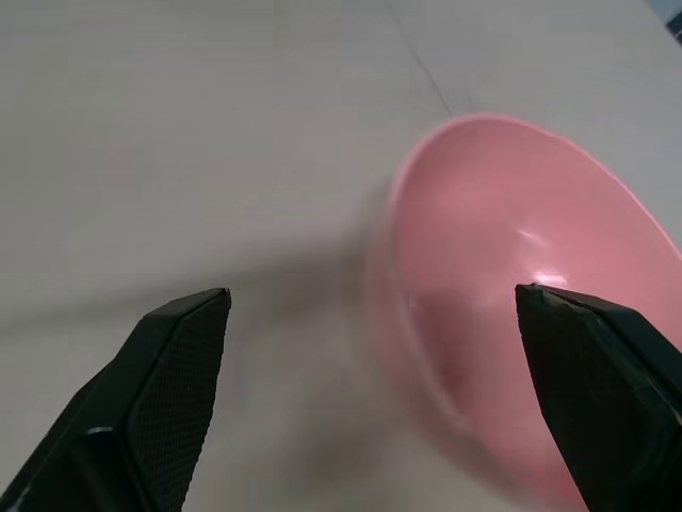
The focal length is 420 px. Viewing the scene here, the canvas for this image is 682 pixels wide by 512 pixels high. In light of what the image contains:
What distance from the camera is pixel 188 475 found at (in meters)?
0.07

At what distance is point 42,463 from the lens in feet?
0.18

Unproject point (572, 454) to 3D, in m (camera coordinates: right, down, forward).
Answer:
(0.043, 0.036, 0.075)

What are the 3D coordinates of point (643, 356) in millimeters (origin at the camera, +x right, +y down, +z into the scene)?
(47, 16, 64)

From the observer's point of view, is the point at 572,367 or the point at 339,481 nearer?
the point at 572,367

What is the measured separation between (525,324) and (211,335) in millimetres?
70

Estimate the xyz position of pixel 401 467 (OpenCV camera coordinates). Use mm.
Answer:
(22, 69, 136)

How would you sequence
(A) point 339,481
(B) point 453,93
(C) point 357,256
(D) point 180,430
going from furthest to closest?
1. (B) point 453,93
2. (C) point 357,256
3. (A) point 339,481
4. (D) point 180,430

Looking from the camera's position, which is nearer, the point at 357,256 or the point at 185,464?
the point at 185,464

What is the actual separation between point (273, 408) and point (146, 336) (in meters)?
0.07

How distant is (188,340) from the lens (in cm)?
7.6

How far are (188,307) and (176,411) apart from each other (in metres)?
0.02

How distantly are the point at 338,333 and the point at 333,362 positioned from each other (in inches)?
0.43

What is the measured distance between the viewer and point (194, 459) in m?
0.08

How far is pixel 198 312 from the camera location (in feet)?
0.27

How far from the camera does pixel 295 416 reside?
13.2cm

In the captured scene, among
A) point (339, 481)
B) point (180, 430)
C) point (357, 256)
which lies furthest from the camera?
point (357, 256)

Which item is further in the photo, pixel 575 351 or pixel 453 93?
pixel 453 93

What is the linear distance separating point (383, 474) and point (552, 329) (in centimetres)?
8.0

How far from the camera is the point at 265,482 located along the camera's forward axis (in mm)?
115

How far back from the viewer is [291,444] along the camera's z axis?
0.417ft

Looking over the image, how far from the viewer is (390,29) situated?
10.17 inches

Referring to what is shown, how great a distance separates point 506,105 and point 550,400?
9.56 inches
